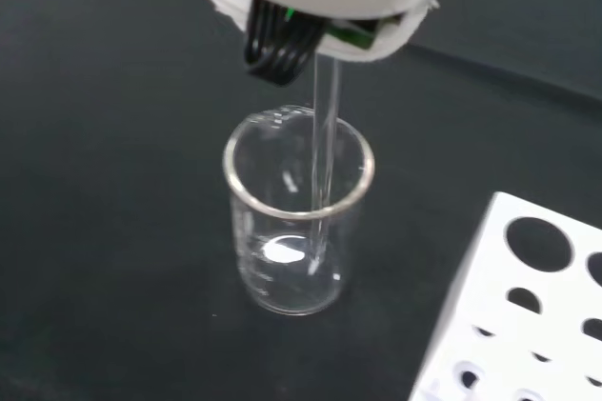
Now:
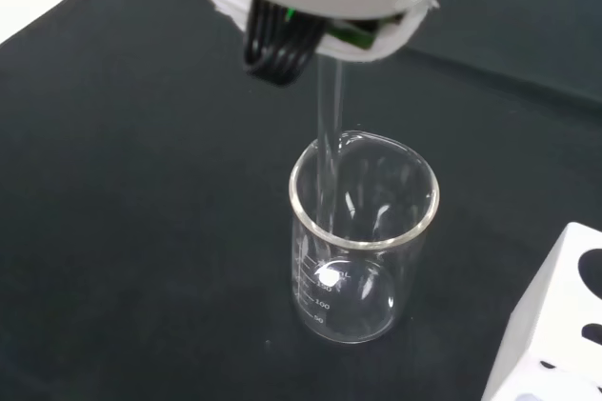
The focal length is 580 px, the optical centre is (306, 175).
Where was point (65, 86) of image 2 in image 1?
[9, 67]
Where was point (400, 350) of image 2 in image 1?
[344, 320]
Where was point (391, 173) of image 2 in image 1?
[330, 149]
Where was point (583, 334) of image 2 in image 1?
[508, 298]
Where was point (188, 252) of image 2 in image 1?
[135, 232]
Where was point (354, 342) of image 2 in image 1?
[301, 314]
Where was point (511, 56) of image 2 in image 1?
[457, 35]
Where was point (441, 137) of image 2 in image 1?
[388, 115]
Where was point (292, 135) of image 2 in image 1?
[242, 114]
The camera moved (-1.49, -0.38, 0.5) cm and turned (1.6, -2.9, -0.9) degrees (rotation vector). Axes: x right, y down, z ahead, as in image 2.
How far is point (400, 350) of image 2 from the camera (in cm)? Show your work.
In image 1: (344, 320)
Lens distortion: small
Without the rotation = (344, 320) rotated by (-1.6, 2.9, 0.9) degrees = (372, 339)
Parallax in x = 372 − 400 = -28 px
Pixels from centre = 372 − 306 = 66 px
Depth = (focal length × move right − pixels from centre × move ahead) / parallax = (580 × (-1.49) − 66 × 0.5) / (-28) = (-864.2 − 33) / (-28) = -897.2 / (-28) = 32.0 cm
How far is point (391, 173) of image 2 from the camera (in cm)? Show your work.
In image 1: (330, 149)
Lens distortion: small
Without the rotation = (330, 149) rotated by (-1.6, 2.9, 0.9) degrees = (360, 166)
Parallax in x = 360 − 391 = -31 px
Pixels from centre = 360 − 306 = 54 px
Depth = (focal length × move right − pixels from centre × move ahead) / parallax = (580 × (-1.49) − 54 × 0.5) / (-31) = (-864.2 − 27) / (-31) = -891.2 / (-31) = 28.7 cm
